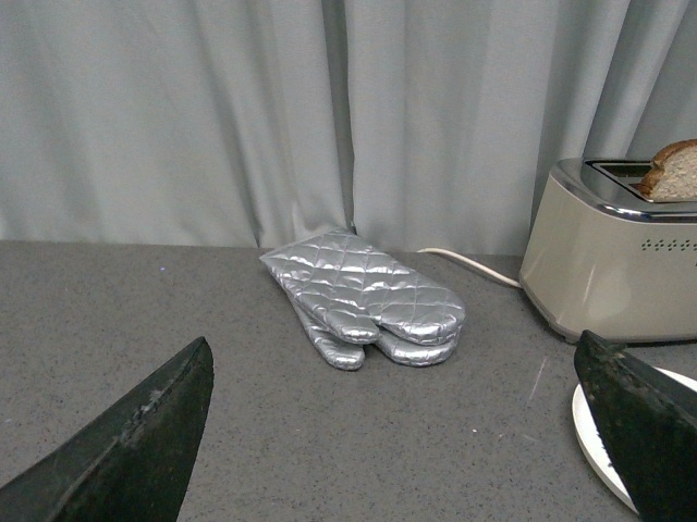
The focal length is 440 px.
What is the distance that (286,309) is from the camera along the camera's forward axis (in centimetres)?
56.3

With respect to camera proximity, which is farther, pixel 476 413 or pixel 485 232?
pixel 485 232

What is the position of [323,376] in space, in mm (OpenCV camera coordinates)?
(-26, 117, 466)

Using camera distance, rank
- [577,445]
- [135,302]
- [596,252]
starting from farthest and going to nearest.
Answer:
1. [135,302]
2. [596,252]
3. [577,445]

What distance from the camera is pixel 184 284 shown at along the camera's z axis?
0.602 metres

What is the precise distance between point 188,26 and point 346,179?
0.910 ft

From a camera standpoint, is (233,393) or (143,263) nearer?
(233,393)

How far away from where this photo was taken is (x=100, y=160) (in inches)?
24.15

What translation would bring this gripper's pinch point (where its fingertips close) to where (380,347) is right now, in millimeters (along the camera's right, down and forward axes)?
(27, 73, 394)

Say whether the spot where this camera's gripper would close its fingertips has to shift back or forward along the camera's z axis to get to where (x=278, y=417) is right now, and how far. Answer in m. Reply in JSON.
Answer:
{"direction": "forward", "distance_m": 0.317}

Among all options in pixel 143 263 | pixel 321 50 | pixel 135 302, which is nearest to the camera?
pixel 321 50

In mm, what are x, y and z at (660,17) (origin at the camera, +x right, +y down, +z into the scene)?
(366, -293, 507)

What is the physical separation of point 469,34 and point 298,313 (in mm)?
399

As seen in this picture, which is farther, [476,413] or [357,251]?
[357,251]

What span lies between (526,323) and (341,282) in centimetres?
24.1

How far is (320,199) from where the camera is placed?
2.088 feet

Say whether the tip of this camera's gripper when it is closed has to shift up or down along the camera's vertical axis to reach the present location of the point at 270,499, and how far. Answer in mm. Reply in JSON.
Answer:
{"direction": "down", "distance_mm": 170}

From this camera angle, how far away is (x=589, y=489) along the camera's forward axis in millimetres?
363

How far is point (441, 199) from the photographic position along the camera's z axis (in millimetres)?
644

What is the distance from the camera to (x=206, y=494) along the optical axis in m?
0.352

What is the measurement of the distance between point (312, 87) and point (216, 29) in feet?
0.435

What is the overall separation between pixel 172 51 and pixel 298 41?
0.526 ft

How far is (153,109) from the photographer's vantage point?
1.886ft

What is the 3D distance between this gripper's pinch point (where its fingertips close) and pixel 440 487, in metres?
0.316

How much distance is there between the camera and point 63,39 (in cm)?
53.1

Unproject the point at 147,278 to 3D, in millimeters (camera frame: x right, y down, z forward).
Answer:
(-282, 16, 608)

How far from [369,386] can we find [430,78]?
0.388 metres
